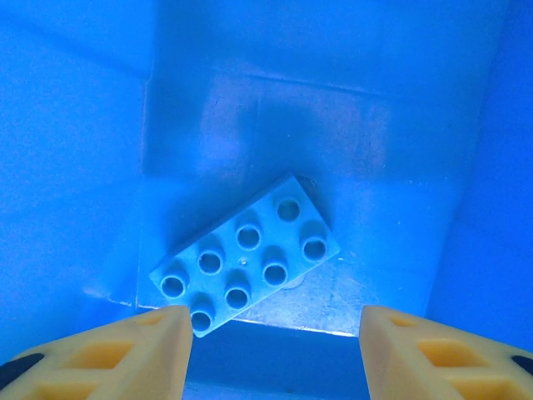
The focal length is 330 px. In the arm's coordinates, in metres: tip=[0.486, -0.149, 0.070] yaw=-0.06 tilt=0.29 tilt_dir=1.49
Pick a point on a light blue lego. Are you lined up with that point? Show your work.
Light blue lego: pixel (245, 255)
Where the gripper would land: (274, 290)
Offset right in the picture ≈ -0.010 m
Offset up in the picture ≈ 0.012 m
Picture right, in the arm's axes = (cos(yaw), sin(yaw)) = (cos(-0.06), sin(-0.06)) = (0.998, -0.060)
Picture up, in the arm's axes = (-sin(yaw), cos(yaw)) = (0.060, 0.998)
Move = offset right × picture right + offset up × picture up = -0.010 × (0.998, -0.060) + 0.012 × (0.060, 0.998) = (-0.009, 0.013) m
New position = tip + move = (0.486, -0.149) + (-0.009, 0.013) = (0.477, -0.136) m
Length of the move = √((-0.009)² + 0.013²) = 0.016 m
Lined up (within 0.02 m)? 0.016 < 0.02, so yes
